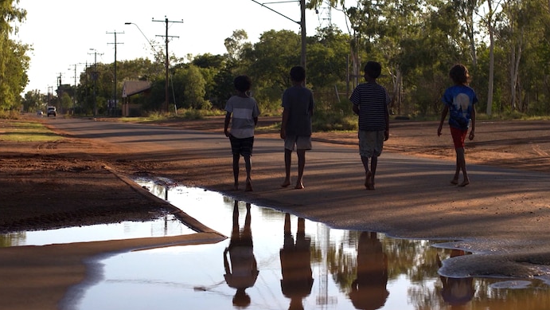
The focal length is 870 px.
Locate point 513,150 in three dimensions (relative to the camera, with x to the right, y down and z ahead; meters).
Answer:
(7.19, -0.14, 26.14)

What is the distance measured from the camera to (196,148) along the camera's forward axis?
2557 cm

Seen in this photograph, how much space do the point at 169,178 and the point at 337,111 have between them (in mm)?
33069

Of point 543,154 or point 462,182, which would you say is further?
point 543,154

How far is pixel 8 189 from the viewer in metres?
12.4

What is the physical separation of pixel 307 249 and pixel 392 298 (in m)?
2.12

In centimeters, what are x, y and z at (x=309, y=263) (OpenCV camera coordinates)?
(29, 90, 727)

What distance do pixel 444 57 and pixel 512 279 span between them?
61.8 meters

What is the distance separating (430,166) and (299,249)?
10.3 metres

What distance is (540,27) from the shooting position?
2669 inches

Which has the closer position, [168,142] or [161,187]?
[161,187]

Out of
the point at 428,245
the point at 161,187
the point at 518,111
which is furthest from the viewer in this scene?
the point at 518,111

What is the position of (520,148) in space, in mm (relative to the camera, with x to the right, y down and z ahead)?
(7515, -196, 26613)

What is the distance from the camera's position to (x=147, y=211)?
10.5 metres

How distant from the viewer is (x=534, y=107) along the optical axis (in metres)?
78.3

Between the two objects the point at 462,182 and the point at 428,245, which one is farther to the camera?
the point at 462,182

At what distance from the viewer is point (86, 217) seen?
9944 millimetres

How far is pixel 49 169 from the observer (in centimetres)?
1684

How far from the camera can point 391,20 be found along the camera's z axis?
6652 centimetres

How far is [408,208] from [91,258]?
460cm

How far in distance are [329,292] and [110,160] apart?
1522 cm

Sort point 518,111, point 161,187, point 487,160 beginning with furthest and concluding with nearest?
1. point 518,111
2. point 487,160
3. point 161,187

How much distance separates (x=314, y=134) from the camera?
4046cm
